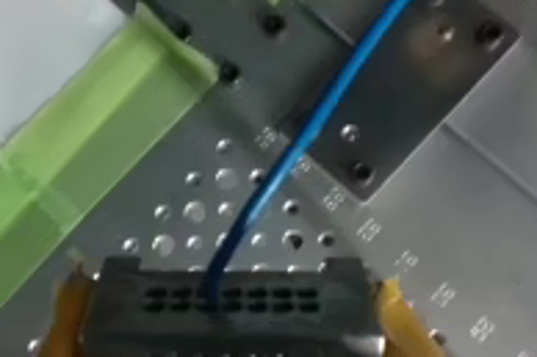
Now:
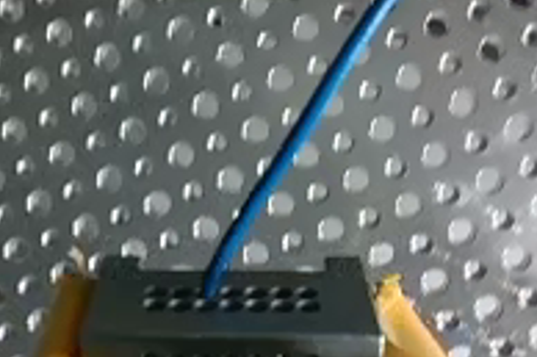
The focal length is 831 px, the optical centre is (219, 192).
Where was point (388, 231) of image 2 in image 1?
out of view
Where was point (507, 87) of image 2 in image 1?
out of view
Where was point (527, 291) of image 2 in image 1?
out of view
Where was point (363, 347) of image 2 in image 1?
moved
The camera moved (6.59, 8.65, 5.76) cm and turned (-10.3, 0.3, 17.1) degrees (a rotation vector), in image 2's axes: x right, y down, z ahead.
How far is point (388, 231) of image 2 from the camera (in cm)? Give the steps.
Match in image 1: out of view, so can't triangulate
Estimated depth: about 29.2 cm
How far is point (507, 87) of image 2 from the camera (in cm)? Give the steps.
Match in image 1: out of view, so can't triangulate
Estimated depth: about 28.5 cm
